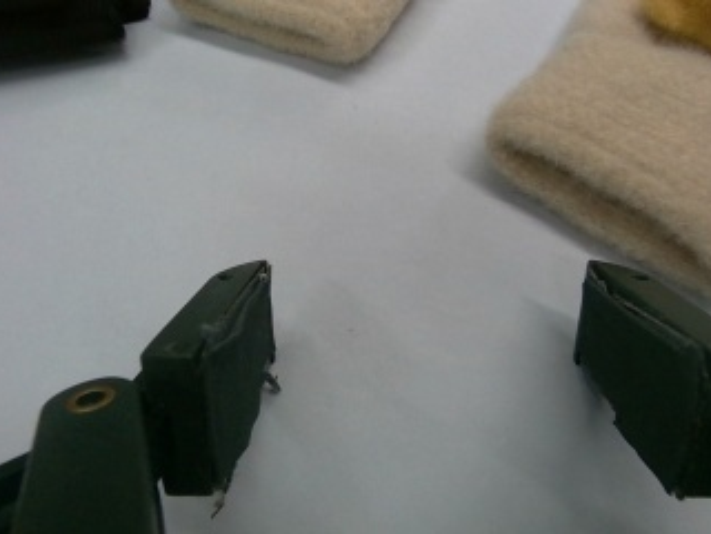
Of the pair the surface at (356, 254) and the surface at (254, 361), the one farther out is the surface at (356, 254).
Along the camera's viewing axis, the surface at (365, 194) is 5.2 in out.
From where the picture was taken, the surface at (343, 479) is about 3.9 in away.
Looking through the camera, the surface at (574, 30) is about 5.9 in away.
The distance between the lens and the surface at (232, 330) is 2.8 in.
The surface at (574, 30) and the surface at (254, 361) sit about 5.7 in from each other.
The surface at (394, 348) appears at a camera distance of 4.4 in.
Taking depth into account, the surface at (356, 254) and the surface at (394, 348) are 1.0 in apart.
